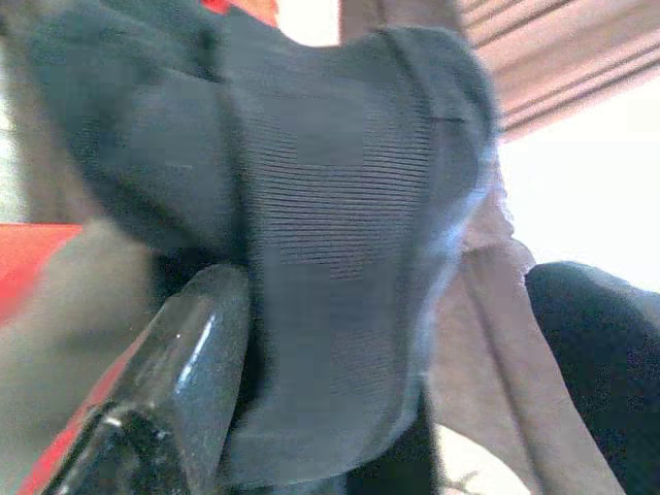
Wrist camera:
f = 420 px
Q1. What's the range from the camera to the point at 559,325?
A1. 9.0 centimeters

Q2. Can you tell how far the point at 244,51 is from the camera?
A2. 10.5 centimeters

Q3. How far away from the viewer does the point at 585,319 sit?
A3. 8.1 centimeters

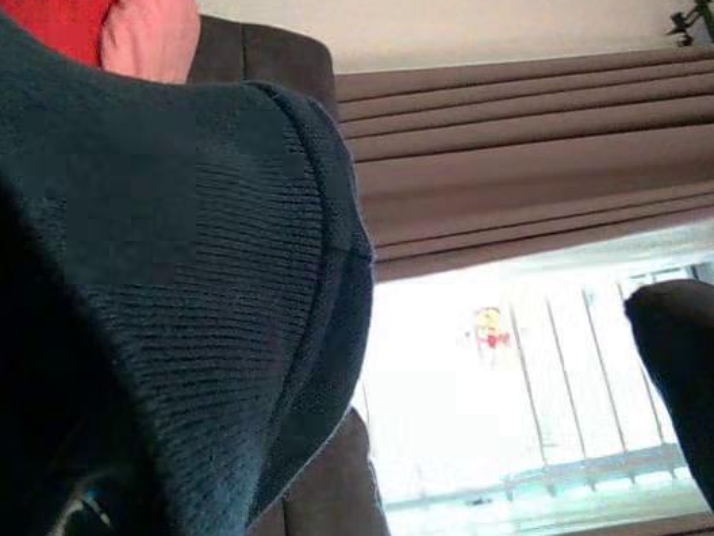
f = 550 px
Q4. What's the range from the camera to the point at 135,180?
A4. 7.4 centimeters

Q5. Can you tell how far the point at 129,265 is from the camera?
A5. 6.6 centimeters

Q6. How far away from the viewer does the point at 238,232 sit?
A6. 8.5 centimeters

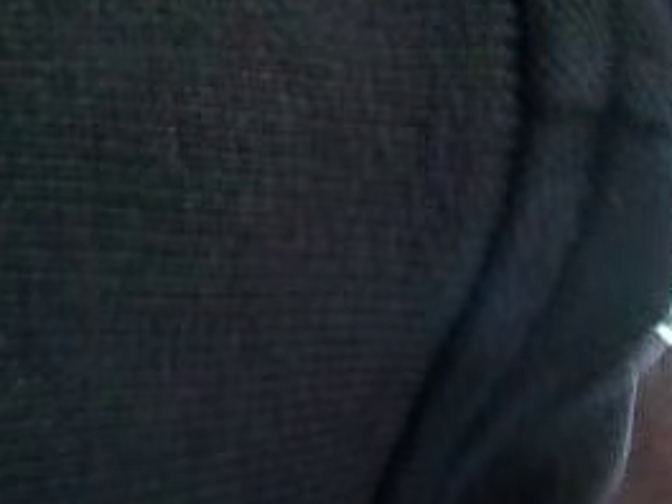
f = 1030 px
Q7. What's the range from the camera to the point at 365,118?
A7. 7.0 centimeters

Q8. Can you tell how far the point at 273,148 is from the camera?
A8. 6.7 centimeters

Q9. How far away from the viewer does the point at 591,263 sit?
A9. 8.3 centimeters

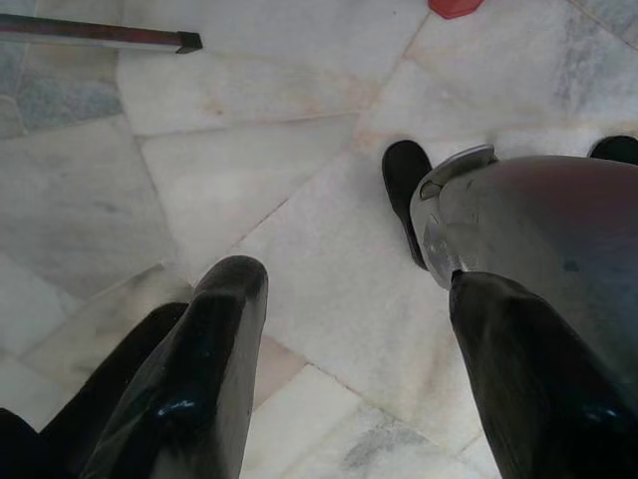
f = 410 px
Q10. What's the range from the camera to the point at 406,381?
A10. 65.6 centimeters

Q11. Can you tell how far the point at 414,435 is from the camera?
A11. 67.4 centimeters

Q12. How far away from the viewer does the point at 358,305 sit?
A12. 64.6 centimeters

